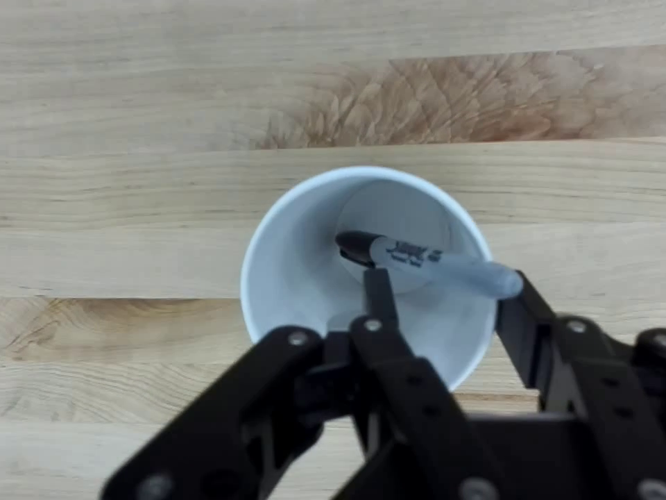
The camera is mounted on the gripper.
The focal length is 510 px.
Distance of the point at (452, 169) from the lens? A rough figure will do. 264 mm
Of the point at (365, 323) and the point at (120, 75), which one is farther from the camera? the point at (120, 75)
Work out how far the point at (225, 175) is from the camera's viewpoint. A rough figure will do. 284 mm
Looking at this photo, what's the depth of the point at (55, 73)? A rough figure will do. 284 mm
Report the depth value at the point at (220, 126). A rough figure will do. 277 mm
